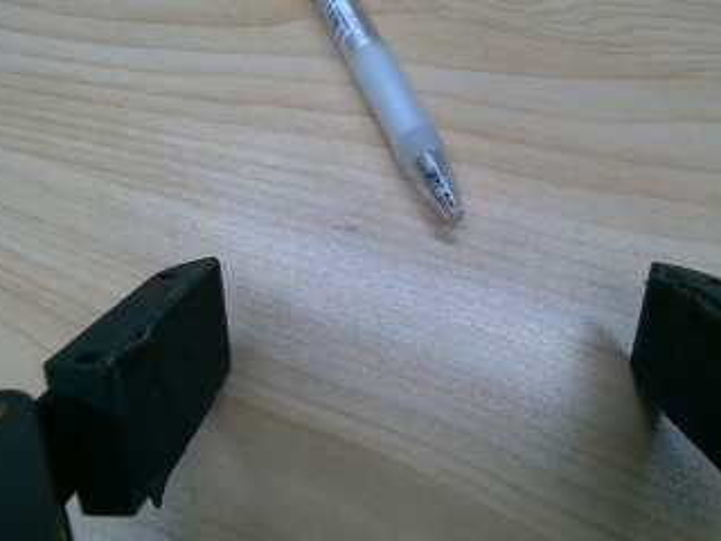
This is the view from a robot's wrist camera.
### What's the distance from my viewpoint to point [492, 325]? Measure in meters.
I'd say 0.10 meters.

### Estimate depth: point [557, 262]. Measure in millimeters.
Point [557, 262] sits about 109 millimeters away.

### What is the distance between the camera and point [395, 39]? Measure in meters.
Looks like 0.14 meters.

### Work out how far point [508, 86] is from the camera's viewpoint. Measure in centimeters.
That's 13 centimeters.

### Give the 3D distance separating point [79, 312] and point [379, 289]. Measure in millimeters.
It's about 65 millimeters.

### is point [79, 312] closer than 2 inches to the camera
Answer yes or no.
No.

